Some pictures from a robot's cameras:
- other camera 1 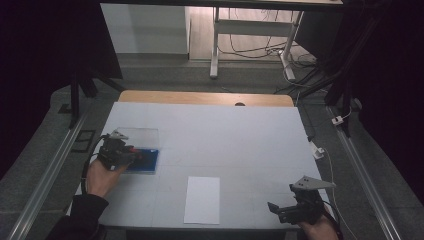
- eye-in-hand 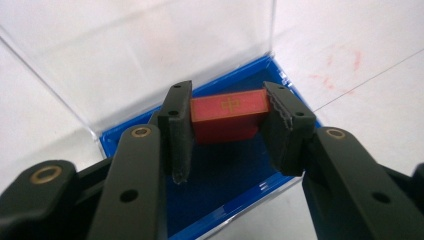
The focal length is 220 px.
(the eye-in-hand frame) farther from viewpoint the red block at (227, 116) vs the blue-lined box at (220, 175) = The blue-lined box
